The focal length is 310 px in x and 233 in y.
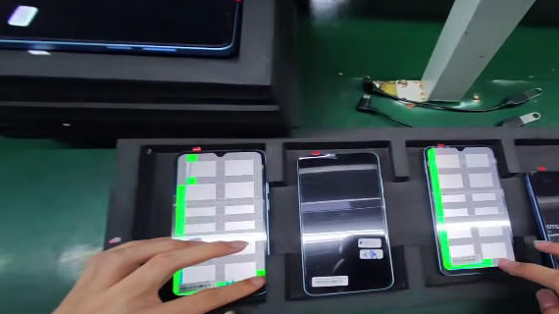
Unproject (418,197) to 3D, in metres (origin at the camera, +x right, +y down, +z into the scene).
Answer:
(0.132, 0.050, 0.279)

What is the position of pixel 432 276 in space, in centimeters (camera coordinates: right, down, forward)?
(13.0, 14.2, 23.4)

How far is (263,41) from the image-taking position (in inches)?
9.46

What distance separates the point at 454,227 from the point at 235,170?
0.216m

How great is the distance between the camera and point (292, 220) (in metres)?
0.290

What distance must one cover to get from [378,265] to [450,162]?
0.499 ft

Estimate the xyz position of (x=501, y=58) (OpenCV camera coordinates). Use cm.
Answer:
(28.3, -18.1, 36.4)

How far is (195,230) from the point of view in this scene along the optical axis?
0.299 metres

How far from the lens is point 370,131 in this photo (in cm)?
31.0

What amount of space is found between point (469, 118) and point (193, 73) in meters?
0.265

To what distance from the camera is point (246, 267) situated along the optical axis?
273 millimetres

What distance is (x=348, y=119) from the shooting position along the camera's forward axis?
337mm

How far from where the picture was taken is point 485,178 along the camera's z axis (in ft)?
0.855

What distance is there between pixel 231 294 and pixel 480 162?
271mm

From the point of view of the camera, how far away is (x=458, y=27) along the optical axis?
23.6cm

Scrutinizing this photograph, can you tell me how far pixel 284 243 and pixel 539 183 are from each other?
0.891 ft

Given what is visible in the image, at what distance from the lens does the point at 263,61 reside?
0.760 ft
